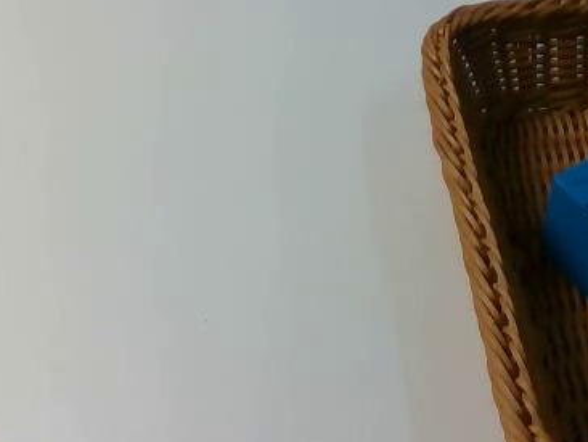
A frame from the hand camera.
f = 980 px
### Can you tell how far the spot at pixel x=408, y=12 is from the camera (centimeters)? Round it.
66 centimeters.

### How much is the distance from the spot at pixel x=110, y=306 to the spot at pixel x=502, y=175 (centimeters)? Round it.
22 centimeters.

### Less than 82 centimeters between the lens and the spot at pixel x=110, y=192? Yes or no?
Yes.

